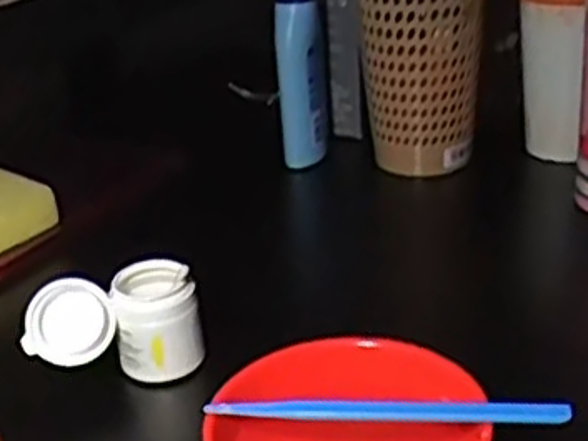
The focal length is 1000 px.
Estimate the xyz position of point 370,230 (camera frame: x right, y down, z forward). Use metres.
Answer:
(0.059, 0.008, 0.764)

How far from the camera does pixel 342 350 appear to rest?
0.435m

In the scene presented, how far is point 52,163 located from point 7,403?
13.60 inches

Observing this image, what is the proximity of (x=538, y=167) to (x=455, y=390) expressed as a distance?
1.117ft

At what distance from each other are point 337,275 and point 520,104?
0.638 feet

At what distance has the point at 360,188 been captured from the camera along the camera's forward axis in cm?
75.5

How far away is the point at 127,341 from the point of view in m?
0.504

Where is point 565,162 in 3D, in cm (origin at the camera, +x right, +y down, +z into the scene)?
(19.1, -4.1, 70.6)

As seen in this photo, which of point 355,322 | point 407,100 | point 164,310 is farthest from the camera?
point 355,322

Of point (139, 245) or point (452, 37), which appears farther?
point (139, 245)

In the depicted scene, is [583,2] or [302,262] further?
[302,262]

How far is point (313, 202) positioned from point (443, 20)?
18.3 cm

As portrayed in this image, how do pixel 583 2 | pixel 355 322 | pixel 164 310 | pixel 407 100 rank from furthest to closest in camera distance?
pixel 355 322
pixel 407 100
pixel 583 2
pixel 164 310

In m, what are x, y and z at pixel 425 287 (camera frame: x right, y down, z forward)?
(0.100, 0.051, 0.763)

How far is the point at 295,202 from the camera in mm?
780

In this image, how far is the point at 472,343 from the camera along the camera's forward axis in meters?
0.772

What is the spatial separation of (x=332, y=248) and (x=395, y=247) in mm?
55

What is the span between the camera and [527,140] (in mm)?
742

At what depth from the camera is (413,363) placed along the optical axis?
43.0 cm

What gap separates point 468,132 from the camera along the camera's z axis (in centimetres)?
71.5

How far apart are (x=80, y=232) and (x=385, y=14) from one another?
33.6cm

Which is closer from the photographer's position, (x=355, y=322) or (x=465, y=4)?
(x=465, y=4)

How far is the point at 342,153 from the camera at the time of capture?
30.26 inches
